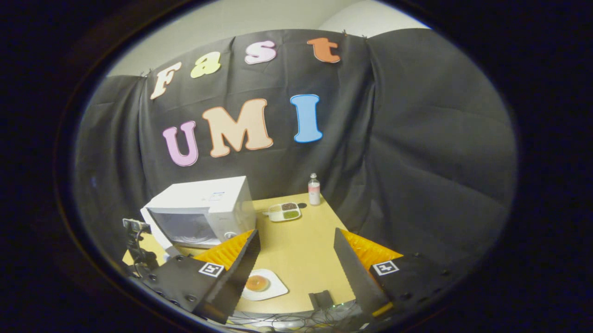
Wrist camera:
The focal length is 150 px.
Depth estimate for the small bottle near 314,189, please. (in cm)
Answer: Roughly 74.4 centimetres from the viewpoint.
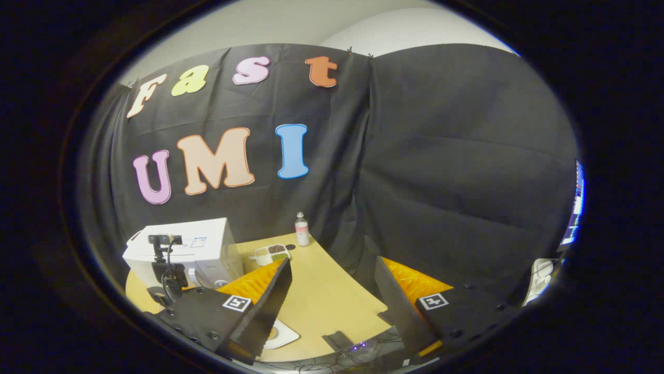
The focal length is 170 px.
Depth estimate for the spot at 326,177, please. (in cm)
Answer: Roughly 90.8 centimetres from the viewpoint.
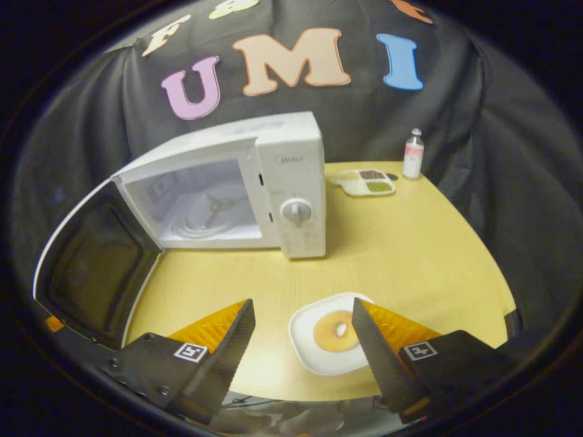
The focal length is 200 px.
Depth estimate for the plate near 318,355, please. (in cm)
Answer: Roughly 20.2 centimetres from the viewpoint.
